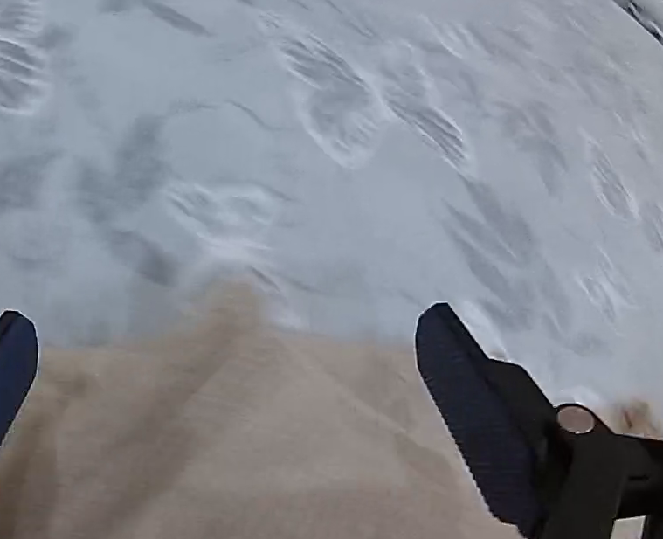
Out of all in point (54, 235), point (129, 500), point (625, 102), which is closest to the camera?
point (129, 500)

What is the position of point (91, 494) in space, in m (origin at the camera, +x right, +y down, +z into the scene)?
(-0.067, 0.071, 0.142)

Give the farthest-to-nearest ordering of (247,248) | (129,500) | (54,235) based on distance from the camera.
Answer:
(247,248) → (54,235) → (129,500)

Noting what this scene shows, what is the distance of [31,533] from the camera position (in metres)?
0.127

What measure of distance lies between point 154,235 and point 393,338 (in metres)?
0.112

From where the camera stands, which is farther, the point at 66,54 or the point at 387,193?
the point at 387,193

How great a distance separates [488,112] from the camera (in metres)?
0.397

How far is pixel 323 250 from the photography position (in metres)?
0.244

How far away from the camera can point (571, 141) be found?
450 millimetres

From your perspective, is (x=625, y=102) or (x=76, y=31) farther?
(x=625, y=102)

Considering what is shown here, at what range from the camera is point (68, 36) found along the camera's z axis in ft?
0.765

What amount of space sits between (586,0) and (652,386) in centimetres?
90.7

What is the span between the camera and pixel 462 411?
100 mm

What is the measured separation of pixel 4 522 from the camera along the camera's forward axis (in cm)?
12.4

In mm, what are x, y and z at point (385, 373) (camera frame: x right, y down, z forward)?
(23, 43, 218)

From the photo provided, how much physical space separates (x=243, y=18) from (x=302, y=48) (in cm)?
4.3

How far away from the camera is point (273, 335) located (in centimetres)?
20.4

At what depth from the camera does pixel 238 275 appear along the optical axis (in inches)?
8.45

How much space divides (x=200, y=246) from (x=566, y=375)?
0.212 meters

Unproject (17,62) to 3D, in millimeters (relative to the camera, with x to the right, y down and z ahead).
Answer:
(-147, -95, 210)

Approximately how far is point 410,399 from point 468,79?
0.294 m

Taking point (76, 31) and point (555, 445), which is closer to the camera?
point (555, 445)

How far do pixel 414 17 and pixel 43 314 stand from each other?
399 mm
